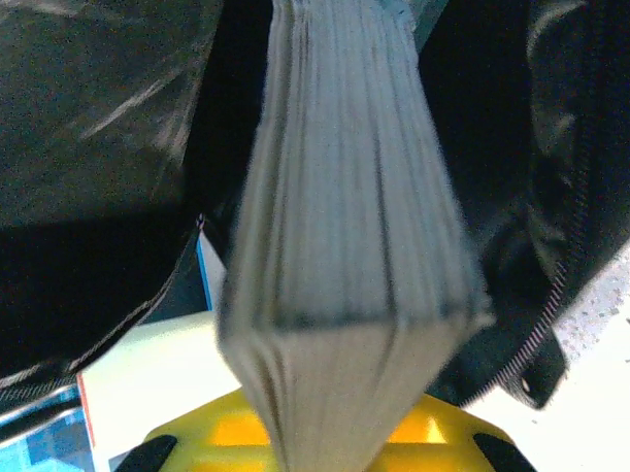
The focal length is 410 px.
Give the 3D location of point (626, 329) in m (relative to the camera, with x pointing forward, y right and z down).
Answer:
(0.155, 0.122, 0.036)

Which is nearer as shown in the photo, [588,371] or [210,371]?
[588,371]

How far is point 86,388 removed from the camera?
0.453 m

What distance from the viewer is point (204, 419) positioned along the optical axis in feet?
0.222

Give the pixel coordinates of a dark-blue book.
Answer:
(346, 247)

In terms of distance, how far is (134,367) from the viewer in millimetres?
486

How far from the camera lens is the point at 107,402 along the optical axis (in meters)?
0.464

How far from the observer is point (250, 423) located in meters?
0.069

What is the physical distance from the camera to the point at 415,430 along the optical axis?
2.77 inches

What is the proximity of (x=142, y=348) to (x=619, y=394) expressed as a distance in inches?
19.28

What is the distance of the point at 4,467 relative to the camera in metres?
0.581

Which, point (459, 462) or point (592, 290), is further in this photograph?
point (592, 290)

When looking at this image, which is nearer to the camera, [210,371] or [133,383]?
[133,383]

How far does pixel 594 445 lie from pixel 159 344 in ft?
1.554

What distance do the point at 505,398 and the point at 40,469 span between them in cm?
70.4

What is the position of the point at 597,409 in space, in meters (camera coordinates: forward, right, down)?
(0.169, 0.120, 0.074)

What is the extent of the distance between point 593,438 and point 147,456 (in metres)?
0.194

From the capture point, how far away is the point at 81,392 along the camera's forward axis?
453mm
